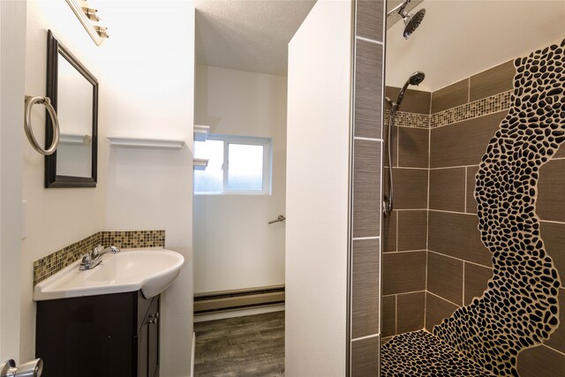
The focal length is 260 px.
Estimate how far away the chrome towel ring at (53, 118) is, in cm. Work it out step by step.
Endpoints: (41, 96), (41, 154)
Real size: about 22.0 cm
Size in pixels = 154 - 96 = 58 px
Distance from the camera = focal length * real size / size in pixels = 260 * 22.0 / 58 = 98.6 cm
